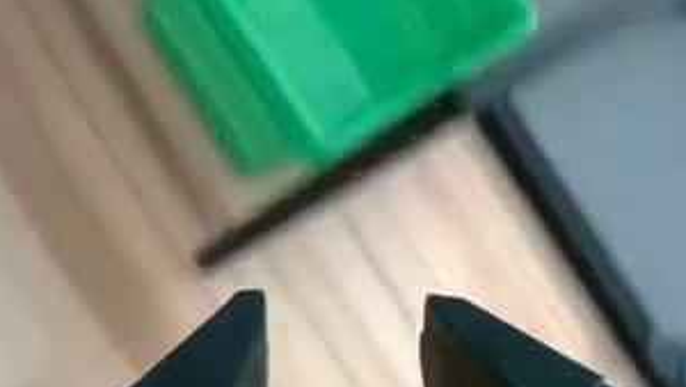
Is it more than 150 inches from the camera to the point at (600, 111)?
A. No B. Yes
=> A. No
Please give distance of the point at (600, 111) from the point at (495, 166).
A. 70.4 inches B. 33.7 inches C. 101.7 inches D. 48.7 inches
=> A. 70.4 inches
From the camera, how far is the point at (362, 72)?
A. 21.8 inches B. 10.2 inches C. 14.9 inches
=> C. 14.9 inches
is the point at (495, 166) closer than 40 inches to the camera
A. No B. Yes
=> B. Yes
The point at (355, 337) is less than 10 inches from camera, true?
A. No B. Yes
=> A. No
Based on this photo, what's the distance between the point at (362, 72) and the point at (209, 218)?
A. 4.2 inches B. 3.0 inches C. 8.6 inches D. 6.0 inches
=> A. 4.2 inches
